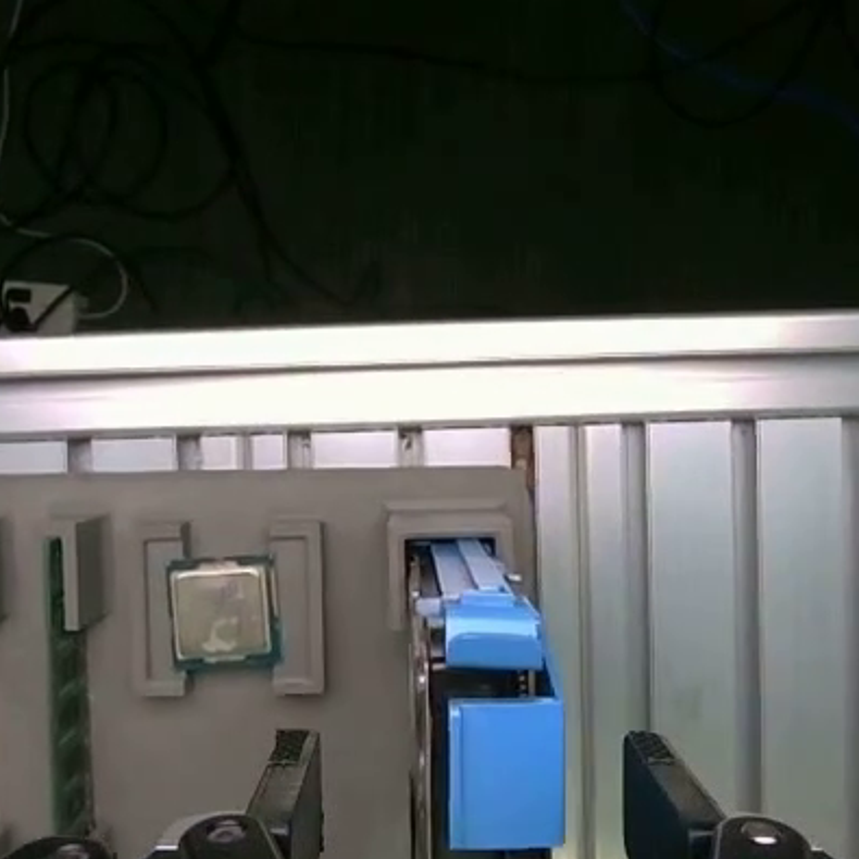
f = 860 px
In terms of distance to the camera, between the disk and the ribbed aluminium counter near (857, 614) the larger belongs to the ribbed aluminium counter.
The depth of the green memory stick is 288 mm.
